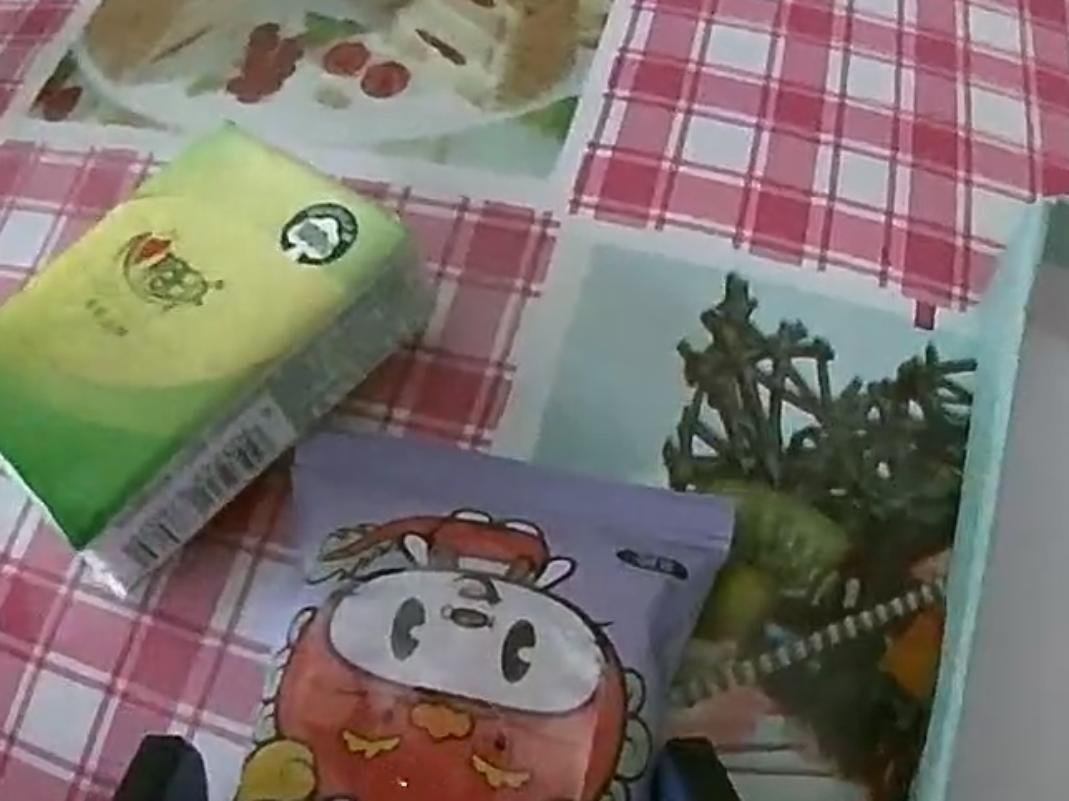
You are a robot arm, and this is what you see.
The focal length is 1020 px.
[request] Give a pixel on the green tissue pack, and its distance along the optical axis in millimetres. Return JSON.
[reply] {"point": [181, 335], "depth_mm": 136}
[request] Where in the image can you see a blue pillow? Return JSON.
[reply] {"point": null}
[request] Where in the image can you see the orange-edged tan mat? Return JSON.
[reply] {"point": null}
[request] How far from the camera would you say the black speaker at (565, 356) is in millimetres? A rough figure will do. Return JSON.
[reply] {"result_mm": null}
